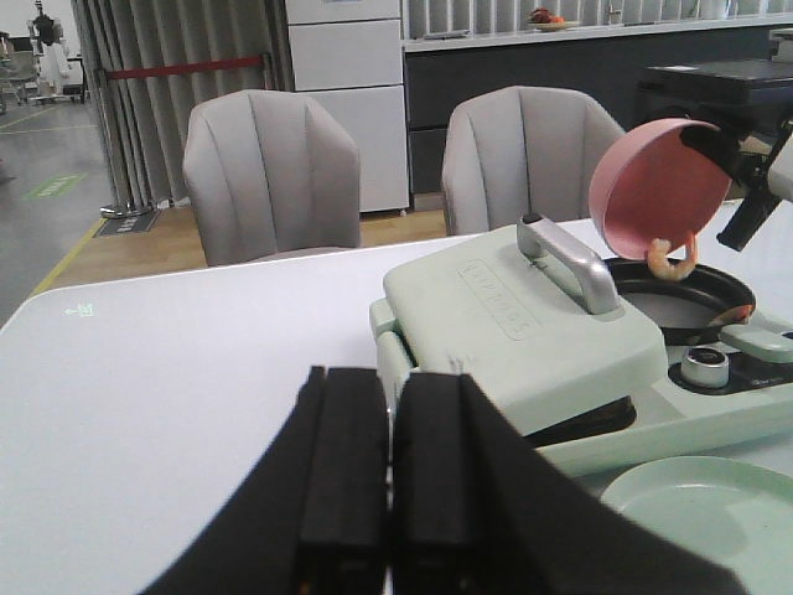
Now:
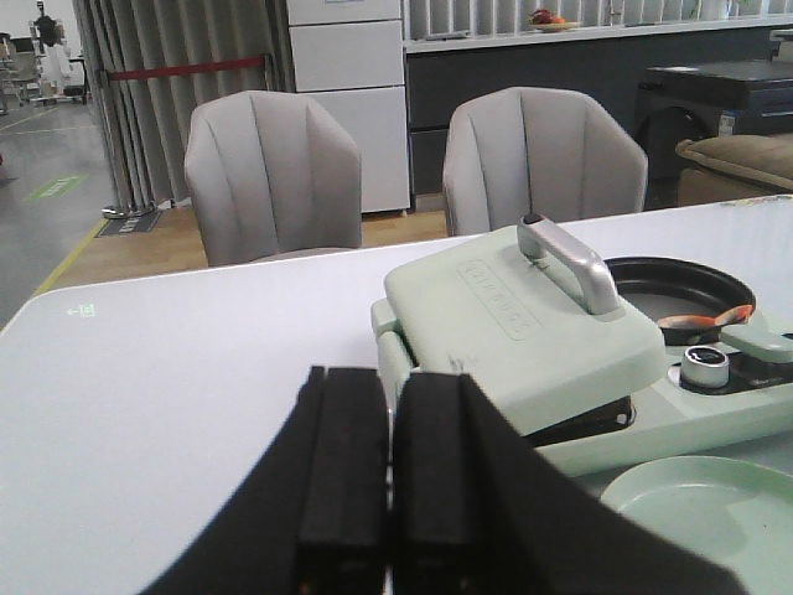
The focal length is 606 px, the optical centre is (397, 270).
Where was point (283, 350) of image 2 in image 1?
[282, 350]
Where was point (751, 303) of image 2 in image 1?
[751, 303]
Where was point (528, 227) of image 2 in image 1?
[527, 226]
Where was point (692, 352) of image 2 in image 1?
[691, 352]
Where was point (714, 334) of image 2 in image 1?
[714, 333]
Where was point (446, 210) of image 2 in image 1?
[445, 209]
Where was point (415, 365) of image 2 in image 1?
[415, 365]
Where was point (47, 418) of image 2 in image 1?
[45, 418]
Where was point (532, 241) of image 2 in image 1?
[531, 240]
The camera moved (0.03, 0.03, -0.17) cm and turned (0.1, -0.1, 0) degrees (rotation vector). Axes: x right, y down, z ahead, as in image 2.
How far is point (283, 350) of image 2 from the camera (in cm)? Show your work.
Same point in image 1: (282, 350)
Lens distortion: small
Without the rotation = (282, 350) rotated by (-0.1, 0.1, 0) degrees = (283, 351)
Shift in y = 351 - 350 = 1 px, too small to triangulate
Estimated depth ≈ 68.8 cm
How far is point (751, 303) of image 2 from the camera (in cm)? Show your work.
Same point in image 1: (751, 303)
Lens distortion: small
Without the rotation = (751, 303) rotated by (-0.1, 0.1, 0) degrees = (752, 304)
Shift in x = 752 - 751 = 1 px, too small to triangulate
Estimated depth ≈ 56.2 cm
